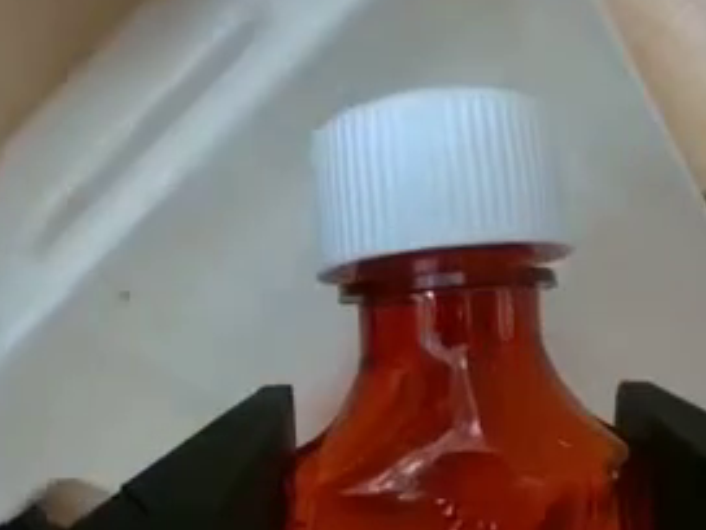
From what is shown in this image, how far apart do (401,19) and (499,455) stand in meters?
0.07

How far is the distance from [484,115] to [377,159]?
0.01 m

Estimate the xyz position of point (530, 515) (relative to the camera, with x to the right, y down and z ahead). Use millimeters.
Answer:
(17, 24, 79)

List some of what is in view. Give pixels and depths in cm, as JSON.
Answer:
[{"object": "white cap", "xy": [434, 177], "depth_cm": 8.6}, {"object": "red bottle", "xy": [455, 494], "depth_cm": 7.9}]

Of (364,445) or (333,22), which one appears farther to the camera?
(333,22)

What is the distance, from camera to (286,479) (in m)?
0.09

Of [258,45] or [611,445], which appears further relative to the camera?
[258,45]

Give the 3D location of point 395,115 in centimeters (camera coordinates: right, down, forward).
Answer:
(0.5, -1.6, 8.9)

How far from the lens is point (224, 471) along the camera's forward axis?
0.258ft

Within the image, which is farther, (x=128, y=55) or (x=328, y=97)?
(x=128, y=55)

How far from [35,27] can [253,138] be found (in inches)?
3.46

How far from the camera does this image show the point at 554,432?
84mm

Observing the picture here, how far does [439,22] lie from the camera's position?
12.5 cm

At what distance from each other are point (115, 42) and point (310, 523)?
0.444 ft

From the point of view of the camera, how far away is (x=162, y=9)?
18.0 cm

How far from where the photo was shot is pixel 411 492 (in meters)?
0.08

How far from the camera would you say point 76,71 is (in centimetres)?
19.3

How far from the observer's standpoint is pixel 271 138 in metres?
0.13
